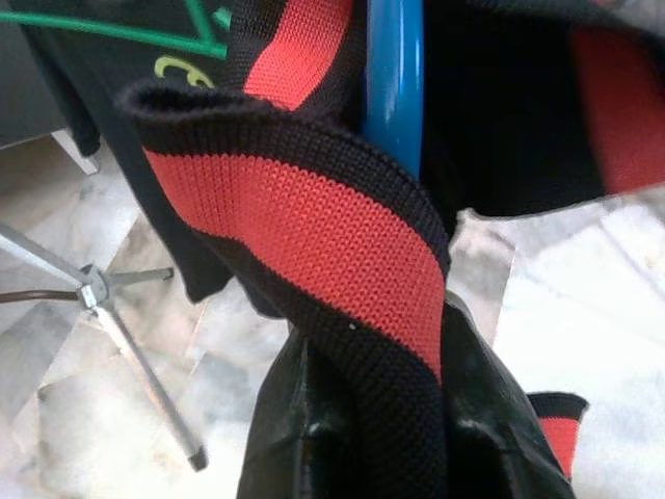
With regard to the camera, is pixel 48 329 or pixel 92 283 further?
pixel 48 329

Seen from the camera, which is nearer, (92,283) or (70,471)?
(92,283)

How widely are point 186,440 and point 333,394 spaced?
34.23 inches

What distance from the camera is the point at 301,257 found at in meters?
0.06

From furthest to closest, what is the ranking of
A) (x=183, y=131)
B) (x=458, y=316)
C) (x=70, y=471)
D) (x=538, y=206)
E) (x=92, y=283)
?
(x=70, y=471)
(x=92, y=283)
(x=538, y=206)
(x=458, y=316)
(x=183, y=131)

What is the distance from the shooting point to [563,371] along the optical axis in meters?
0.82

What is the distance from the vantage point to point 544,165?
97 millimetres

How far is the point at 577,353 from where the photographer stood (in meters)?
0.84

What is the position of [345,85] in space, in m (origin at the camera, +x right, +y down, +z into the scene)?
(0.002, -0.033, 0.083)

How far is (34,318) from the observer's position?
3.500ft

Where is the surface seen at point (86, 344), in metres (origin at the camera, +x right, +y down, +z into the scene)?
(-0.605, 0.228, 1.004)

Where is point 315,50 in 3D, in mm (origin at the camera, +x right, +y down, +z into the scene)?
(-5, -42, 88)

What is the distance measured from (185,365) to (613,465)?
2.800 ft

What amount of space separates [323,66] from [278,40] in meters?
0.01

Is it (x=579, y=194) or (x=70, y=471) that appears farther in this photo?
(x=70, y=471)

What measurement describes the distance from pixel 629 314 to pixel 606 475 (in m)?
0.33

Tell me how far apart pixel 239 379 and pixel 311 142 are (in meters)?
0.92

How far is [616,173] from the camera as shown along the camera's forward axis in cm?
8.9

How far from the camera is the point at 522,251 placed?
99.3 centimetres

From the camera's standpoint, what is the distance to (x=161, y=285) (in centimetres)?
107.4

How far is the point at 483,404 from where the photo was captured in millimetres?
59

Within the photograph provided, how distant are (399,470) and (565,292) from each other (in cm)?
99.9

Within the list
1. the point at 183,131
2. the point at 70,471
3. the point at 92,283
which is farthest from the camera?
the point at 70,471
